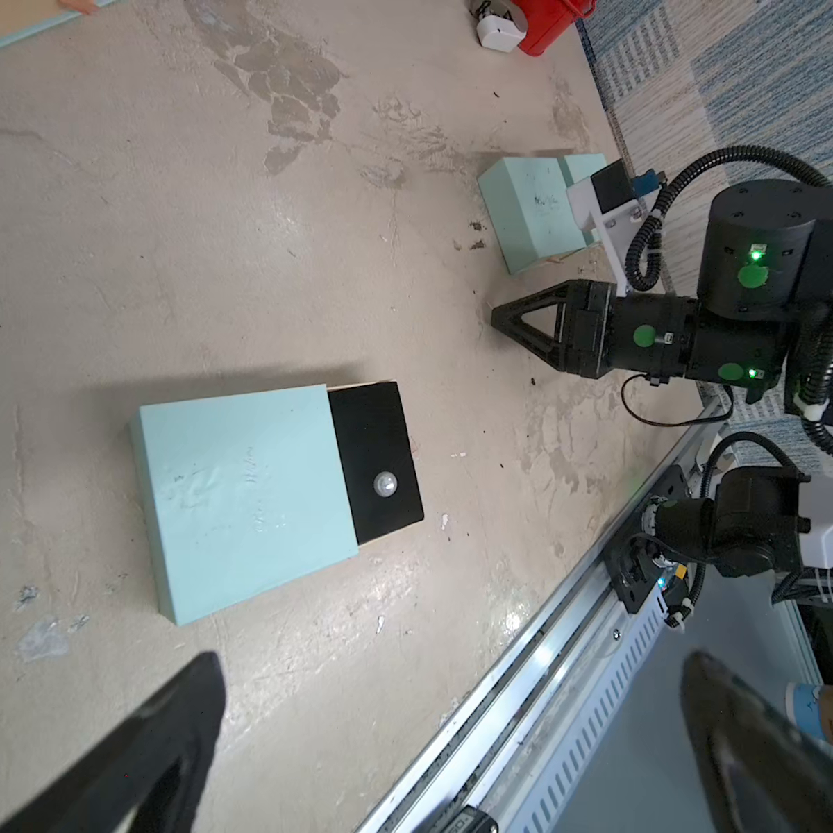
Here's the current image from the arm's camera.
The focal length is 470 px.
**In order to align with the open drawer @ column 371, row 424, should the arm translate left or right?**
left

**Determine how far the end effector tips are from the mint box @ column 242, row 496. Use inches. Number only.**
6.4

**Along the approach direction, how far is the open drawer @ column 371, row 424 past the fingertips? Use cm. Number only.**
18.2

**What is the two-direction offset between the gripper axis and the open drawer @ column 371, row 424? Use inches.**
left by 2.0, down by 1.9

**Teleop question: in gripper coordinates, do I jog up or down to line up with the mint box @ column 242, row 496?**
down

